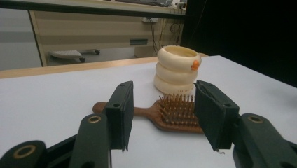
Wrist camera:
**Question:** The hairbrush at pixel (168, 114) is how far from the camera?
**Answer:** about 0.265 metres

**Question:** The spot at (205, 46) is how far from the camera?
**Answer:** about 1.396 metres

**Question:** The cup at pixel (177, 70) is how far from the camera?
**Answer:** about 0.330 metres

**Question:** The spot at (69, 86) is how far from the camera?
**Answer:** about 0.344 metres

